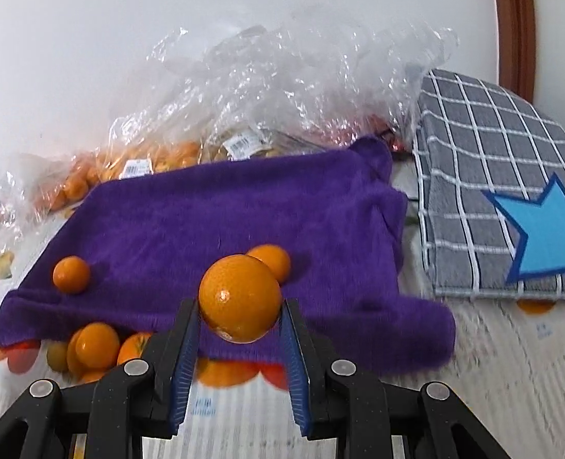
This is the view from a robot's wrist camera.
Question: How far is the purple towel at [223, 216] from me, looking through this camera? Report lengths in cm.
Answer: 32.5 cm.

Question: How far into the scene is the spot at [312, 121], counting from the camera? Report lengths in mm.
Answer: 374 mm.

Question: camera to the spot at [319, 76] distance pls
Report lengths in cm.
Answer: 34.7 cm.

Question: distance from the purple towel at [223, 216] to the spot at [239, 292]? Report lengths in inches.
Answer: 8.9 in.

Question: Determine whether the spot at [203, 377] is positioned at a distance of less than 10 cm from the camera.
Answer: Nope.

